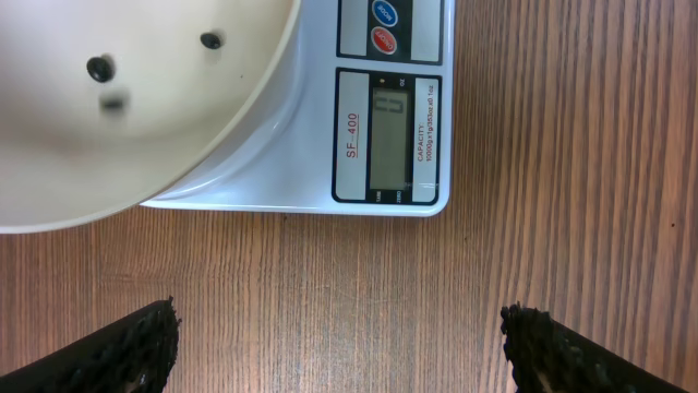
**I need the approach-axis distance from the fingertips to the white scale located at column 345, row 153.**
Roughly 9.9 centimetres

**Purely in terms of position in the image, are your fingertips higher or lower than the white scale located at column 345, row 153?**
Lower

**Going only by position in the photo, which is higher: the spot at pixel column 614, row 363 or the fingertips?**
The fingertips

